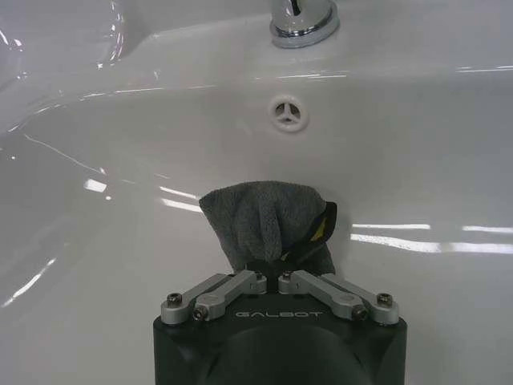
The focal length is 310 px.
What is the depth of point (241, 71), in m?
0.225
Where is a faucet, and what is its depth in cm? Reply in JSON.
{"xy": [304, 17], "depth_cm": 20.9}
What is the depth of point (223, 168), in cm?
26.6
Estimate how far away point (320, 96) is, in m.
0.201
